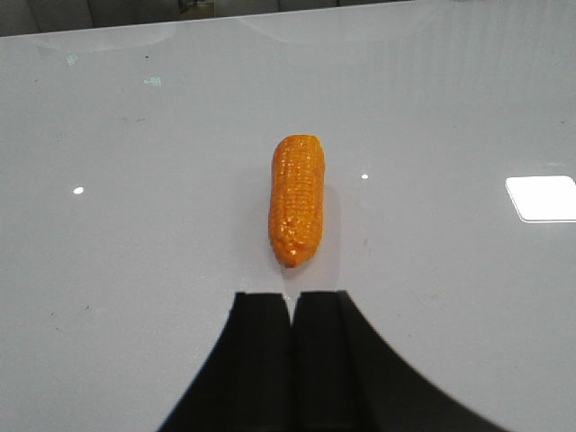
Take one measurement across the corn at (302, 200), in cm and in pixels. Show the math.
True span ~ 3.7 cm
Endpoints: (271, 200), (322, 201)
Span in pixels = sqrt((322 - 271)**2 + (201 - 200)**2) = 51 px
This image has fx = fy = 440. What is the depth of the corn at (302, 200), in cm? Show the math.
Distance from the camera = focal length * true span / span in pixels = 440 * 3.7 / 51 = 31.9 cm
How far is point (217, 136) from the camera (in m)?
0.473
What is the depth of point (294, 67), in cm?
59.9
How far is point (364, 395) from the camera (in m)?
0.076
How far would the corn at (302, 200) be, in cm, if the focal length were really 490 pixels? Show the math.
Distance from the camera = focal length * true span / span in pixels = 490 * 3.7 / 51 = 35.5 cm
